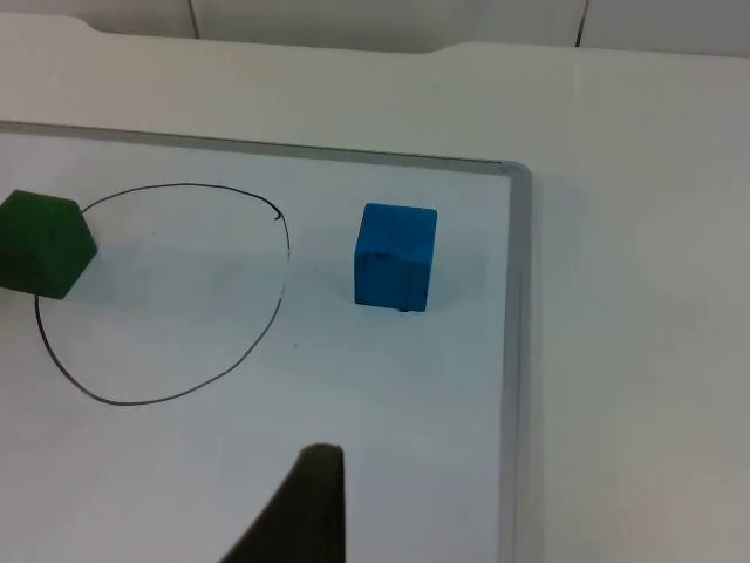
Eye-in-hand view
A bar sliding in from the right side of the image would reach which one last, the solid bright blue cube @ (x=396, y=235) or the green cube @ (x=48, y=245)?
the green cube

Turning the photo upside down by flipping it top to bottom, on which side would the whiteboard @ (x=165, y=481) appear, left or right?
left

